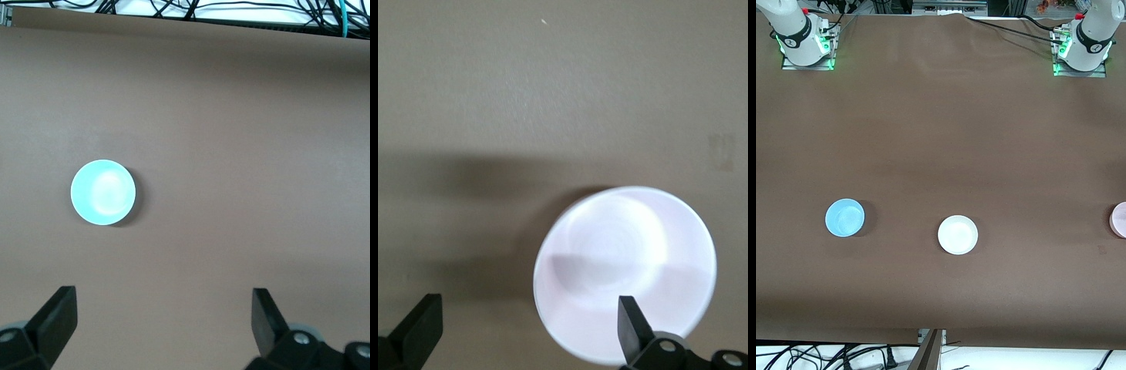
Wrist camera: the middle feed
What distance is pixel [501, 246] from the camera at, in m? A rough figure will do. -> 0.20 m
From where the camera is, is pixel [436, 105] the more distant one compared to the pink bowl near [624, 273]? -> no
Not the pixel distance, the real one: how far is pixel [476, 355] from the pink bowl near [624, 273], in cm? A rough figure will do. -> 12 cm
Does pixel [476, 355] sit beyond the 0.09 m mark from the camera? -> yes
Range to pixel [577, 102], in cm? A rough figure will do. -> 19 cm
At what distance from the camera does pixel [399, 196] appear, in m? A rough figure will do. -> 0.19 m
